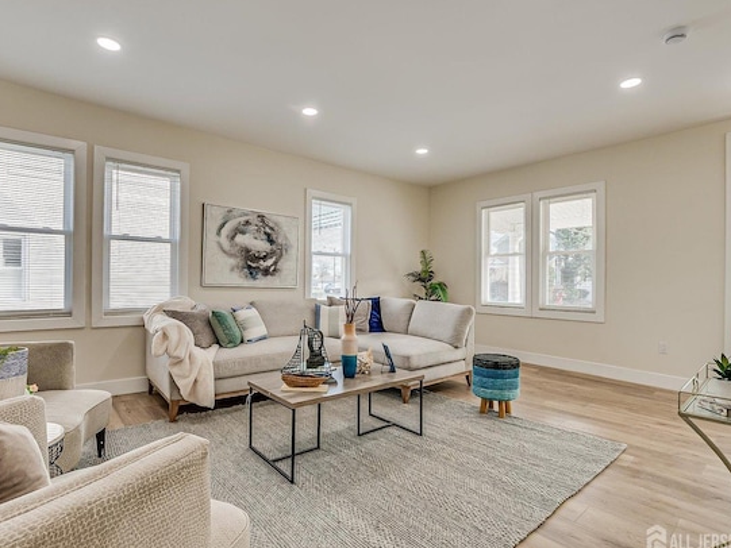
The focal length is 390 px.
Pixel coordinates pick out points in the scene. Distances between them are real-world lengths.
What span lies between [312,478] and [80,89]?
356 centimetres

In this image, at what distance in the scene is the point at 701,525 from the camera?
1.80 meters

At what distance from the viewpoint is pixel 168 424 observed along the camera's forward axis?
2894 mm

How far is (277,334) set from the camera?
411 cm

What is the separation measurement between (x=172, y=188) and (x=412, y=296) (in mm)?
3864

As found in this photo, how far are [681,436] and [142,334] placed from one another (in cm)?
453

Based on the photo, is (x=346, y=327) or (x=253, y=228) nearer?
(x=346, y=327)

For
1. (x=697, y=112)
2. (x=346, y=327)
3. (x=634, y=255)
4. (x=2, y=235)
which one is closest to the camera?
(x=346, y=327)

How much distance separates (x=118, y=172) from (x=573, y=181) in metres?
5.04

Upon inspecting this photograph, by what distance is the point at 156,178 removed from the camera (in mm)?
3861

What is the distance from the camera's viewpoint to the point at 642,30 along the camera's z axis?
2493 millimetres

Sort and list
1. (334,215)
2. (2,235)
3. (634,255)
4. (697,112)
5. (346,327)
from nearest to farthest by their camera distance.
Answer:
(346,327)
(2,235)
(697,112)
(634,255)
(334,215)

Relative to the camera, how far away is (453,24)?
2438 mm

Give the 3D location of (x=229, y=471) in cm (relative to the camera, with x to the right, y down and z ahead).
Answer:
(-78, 112, 219)

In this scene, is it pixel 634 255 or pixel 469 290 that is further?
pixel 469 290

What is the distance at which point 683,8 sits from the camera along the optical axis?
231 centimetres

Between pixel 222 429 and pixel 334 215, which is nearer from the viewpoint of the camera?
pixel 222 429

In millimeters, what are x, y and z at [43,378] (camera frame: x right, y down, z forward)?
(-1844, 600, 2189)

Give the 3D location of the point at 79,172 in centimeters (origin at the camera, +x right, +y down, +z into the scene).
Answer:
(-253, -90, 340)

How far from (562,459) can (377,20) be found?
115 inches

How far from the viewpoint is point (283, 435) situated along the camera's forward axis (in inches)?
107

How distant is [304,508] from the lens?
1860mm

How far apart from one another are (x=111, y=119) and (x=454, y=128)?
332cm
